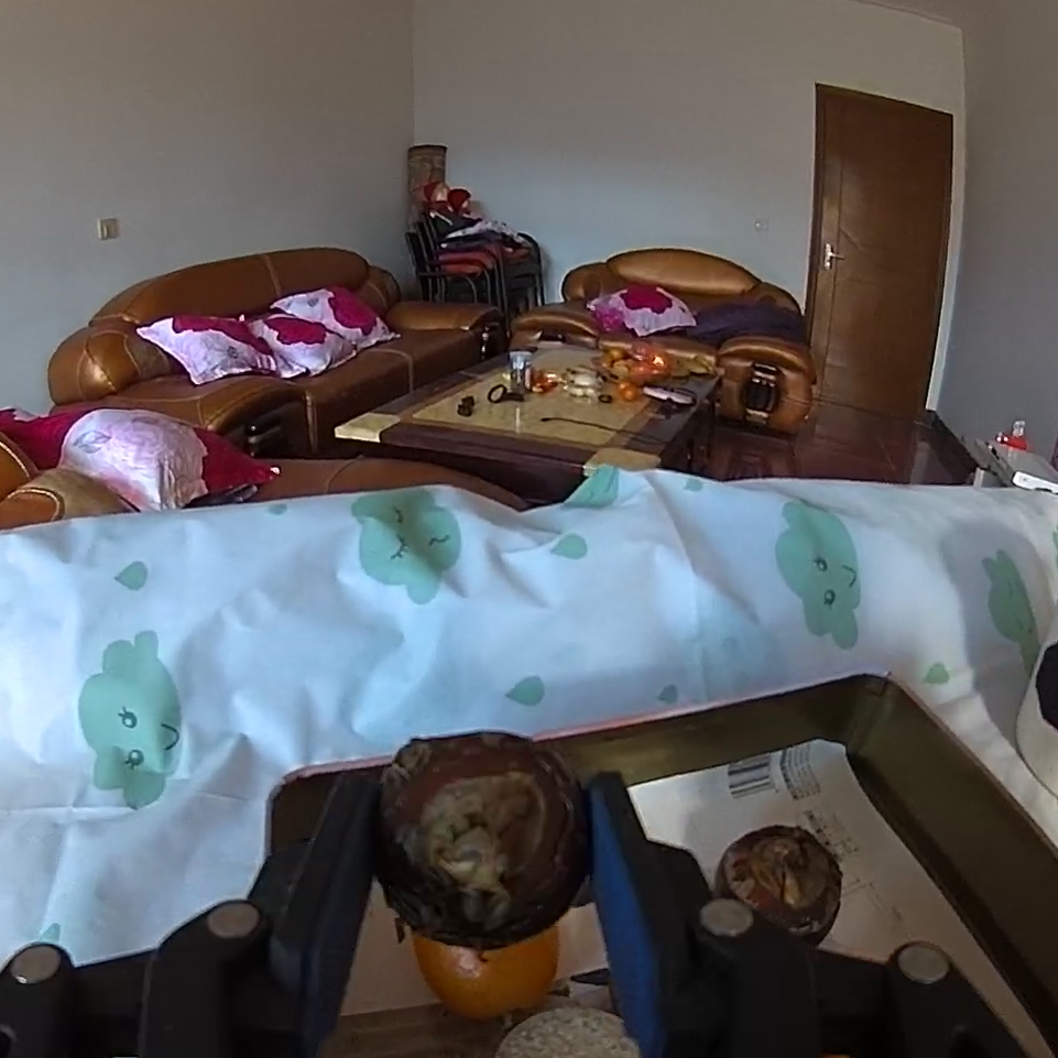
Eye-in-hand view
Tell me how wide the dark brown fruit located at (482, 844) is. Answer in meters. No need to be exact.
Approx. 0.03 meters
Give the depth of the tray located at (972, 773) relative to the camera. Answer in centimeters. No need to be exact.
Approx. 16 centimeters
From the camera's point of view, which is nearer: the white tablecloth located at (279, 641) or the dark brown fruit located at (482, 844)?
The dark brown fruit
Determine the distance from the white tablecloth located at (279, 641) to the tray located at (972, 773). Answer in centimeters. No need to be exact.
Approx. 24 centimeters
